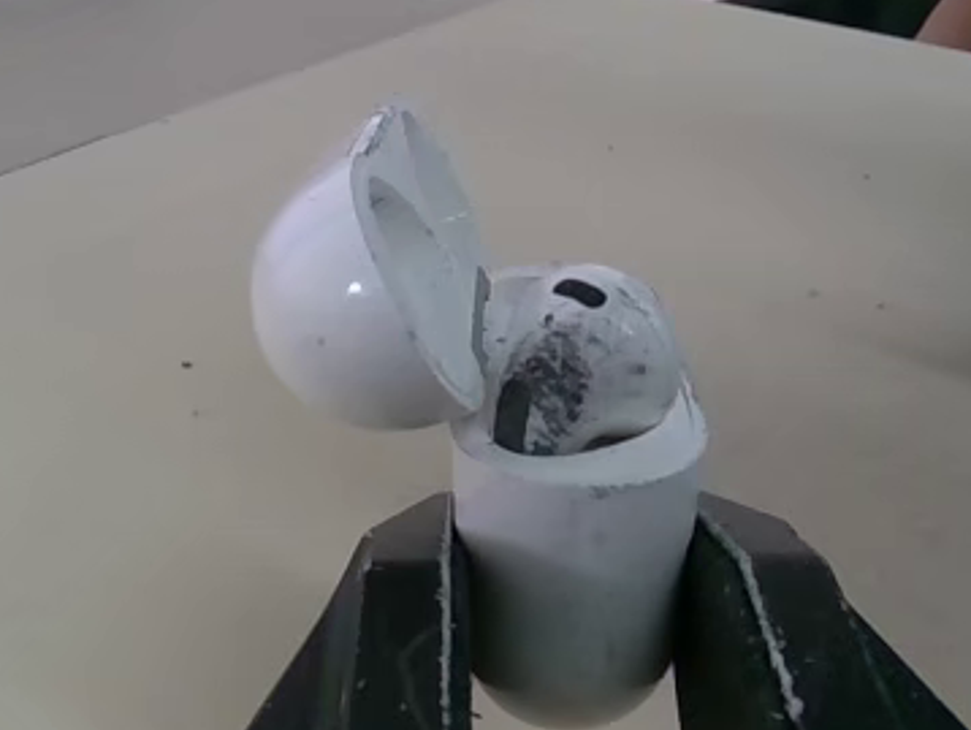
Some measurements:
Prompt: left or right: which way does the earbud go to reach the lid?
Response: left

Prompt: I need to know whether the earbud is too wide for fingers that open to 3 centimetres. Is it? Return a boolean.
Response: False

